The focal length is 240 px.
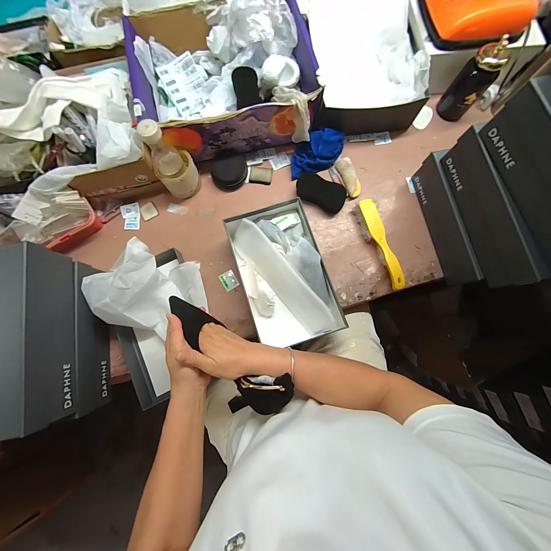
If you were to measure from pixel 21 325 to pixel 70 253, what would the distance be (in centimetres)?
24.4

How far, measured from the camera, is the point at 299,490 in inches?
8.69

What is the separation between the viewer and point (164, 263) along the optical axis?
0.55m

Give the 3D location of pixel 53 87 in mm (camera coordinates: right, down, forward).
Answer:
(-444, -376, 477)

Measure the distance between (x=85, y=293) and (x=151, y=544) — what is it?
415 mm

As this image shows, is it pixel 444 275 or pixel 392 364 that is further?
pixel 392 364

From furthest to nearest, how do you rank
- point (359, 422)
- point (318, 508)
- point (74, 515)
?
point (74, 515)
point (359, 422)
point (318, 508)

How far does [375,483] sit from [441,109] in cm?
84.3

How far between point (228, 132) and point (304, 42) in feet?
0.86

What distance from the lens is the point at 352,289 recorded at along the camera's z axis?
568 mm

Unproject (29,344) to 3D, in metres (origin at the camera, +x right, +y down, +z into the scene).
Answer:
(-0.384, 0.108, 0.371)

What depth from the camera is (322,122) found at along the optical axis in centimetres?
58.4

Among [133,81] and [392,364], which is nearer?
[133,81]

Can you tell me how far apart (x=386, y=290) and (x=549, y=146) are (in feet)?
1.11

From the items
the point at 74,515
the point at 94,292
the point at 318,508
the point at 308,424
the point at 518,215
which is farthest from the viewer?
the point at 74,515

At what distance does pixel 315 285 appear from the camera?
0.50m

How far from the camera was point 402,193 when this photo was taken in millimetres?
618

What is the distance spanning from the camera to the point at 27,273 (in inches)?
15.44

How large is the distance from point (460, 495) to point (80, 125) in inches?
32.43

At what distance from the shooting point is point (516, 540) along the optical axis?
146 mm

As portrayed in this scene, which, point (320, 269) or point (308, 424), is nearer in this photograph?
point (308, 424)

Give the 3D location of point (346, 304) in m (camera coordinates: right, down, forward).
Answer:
(0.167, 0.070, 0.563)

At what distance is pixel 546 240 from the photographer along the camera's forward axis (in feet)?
1.29
